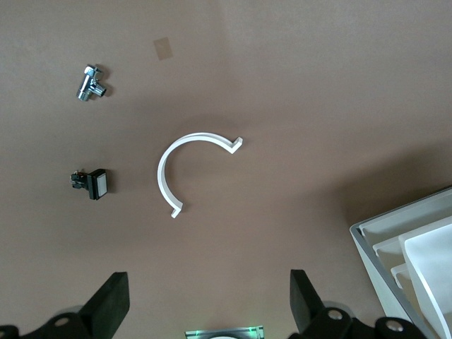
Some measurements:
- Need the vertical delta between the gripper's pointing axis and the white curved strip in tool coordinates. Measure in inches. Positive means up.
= +3.6
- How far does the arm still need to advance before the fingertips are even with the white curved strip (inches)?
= 12.2
